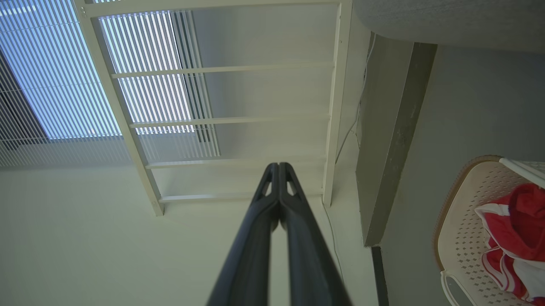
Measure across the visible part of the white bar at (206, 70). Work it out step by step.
Real size ~ 84.4 cm
Opposite edges: (111, 75), (334, 64)
Apparent size = sqrt((334 - 111)**2 + (75 - 64)**2) = 223 px
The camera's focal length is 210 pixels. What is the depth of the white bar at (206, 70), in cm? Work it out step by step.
Distance from the camera = focal length * real size / apparent size = 210 * 84.4 / 223 = 79.5 cm
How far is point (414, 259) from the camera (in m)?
0.743
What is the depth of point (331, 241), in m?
1.001
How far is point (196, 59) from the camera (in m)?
0.840
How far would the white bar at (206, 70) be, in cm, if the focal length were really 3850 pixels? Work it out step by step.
Distance from the camera = focal length * real size / apparent size = 3850 * 84.4 / 223 = 1457.1 cm
